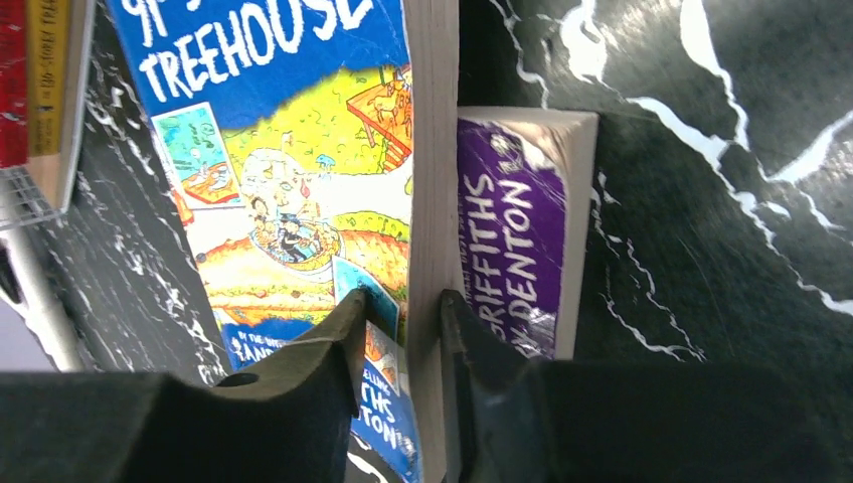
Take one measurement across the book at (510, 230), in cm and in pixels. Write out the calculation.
Actual span ≈ 4.0 cm
Edge pixels: (459, 227), (586, 236)
Span in pixels = √((586 − 459)² + (236 − 227)²) = 127 px
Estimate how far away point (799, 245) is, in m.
0.117
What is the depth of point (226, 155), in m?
0.157
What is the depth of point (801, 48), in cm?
10.2
